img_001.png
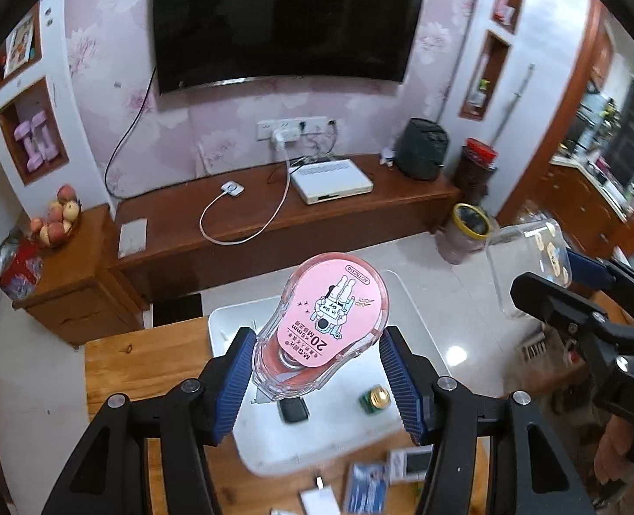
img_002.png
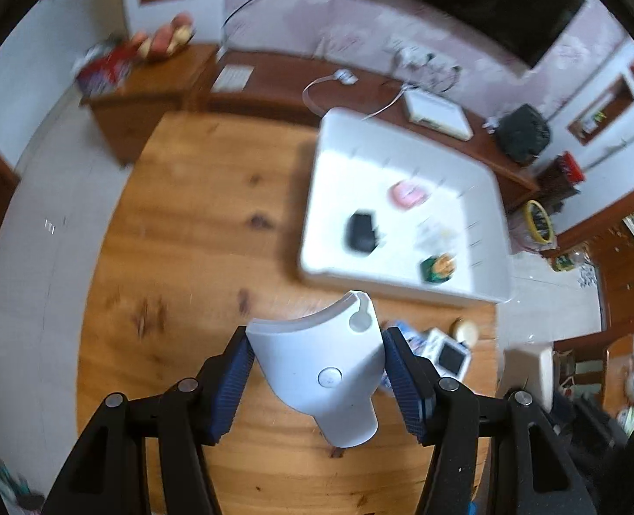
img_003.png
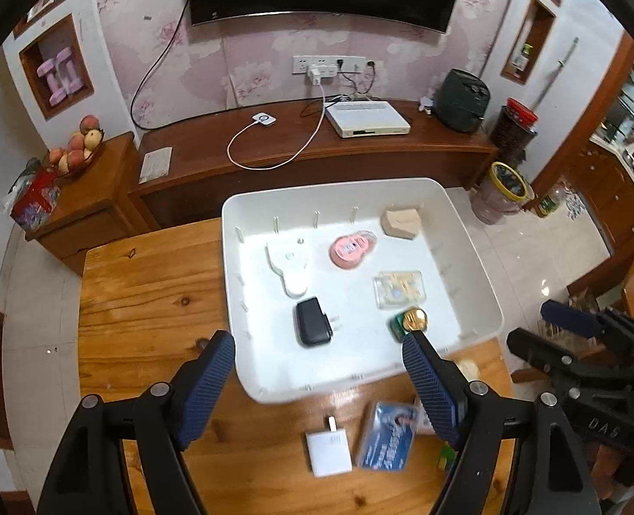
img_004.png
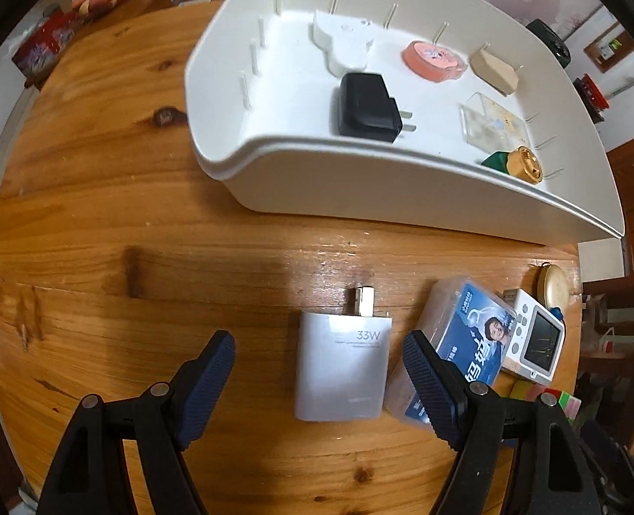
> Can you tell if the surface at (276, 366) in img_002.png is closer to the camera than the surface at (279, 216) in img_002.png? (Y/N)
Y.
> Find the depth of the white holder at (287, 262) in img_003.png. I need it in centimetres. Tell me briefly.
That's 34.6 cm.
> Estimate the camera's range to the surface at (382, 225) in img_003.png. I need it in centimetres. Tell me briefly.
I'd estimate 40.9 cm.
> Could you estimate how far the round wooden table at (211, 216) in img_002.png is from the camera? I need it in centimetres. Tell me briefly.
Close to 34.0 cm.
